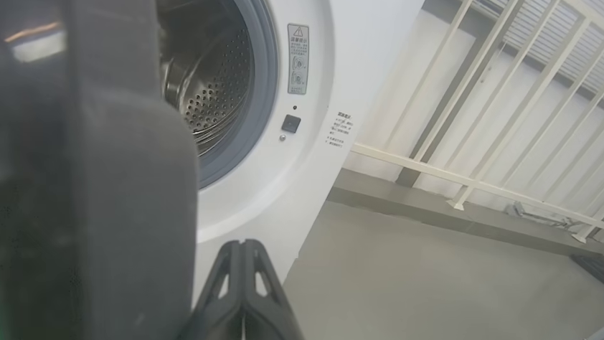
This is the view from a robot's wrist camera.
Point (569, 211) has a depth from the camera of 202 cm.
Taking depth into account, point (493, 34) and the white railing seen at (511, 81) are 25 cm apart.
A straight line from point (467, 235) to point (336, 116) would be 148 cm long.
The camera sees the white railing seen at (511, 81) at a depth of 151 cm.
